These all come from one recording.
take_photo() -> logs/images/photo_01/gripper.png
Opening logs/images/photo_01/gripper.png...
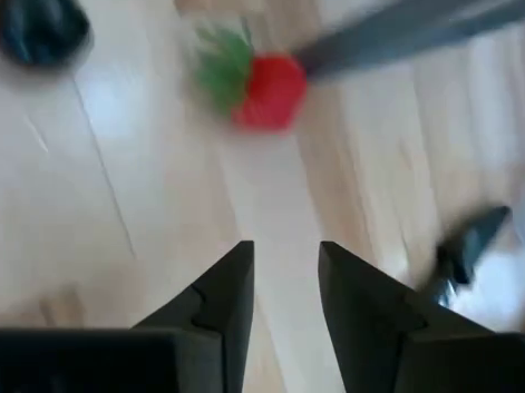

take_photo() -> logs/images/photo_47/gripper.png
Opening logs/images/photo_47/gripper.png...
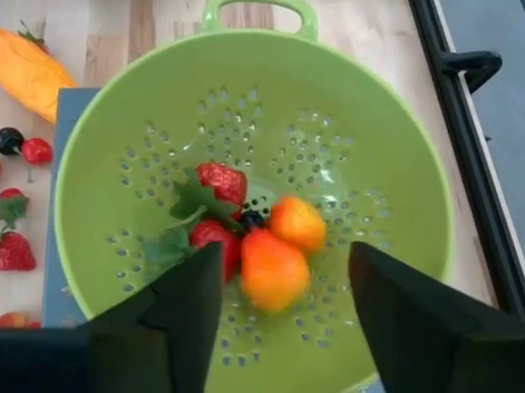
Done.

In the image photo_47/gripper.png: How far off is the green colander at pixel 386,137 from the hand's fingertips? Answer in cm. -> 9.7
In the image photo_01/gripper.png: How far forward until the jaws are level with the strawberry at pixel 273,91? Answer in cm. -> 4.6
